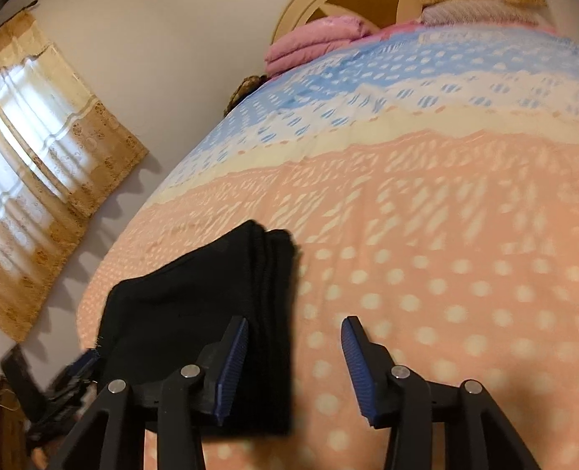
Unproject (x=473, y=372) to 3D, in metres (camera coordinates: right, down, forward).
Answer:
(0.075, 0.054, 0.072)

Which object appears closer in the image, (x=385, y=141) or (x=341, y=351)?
(x=341, y=351)

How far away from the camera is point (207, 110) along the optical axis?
1.869 metres

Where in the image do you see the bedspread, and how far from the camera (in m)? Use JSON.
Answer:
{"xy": [457, 260], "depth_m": 0.114}

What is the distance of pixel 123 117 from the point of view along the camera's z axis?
133.7 centimetres

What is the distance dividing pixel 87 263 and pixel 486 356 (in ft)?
5.735

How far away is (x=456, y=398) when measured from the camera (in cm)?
5.6

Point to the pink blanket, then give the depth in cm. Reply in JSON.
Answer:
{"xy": [311, 40], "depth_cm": 102.4}

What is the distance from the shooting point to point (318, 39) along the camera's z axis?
100.7 cm

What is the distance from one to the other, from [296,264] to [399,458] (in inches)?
5.91

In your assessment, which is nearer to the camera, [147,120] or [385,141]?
[385,141]

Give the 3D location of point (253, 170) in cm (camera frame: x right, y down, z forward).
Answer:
(-5.4, -9.8, 37.4)

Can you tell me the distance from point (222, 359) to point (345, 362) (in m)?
0.060

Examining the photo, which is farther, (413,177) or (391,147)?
(391,147)

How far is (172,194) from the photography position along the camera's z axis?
1.901 feet

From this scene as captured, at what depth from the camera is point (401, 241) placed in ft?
0.476

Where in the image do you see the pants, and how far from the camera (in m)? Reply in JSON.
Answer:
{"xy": [195, 310], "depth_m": 0.170}

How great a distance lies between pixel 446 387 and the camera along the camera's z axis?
0.204ft

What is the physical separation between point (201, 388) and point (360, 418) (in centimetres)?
6.9

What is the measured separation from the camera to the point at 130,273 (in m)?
0.405
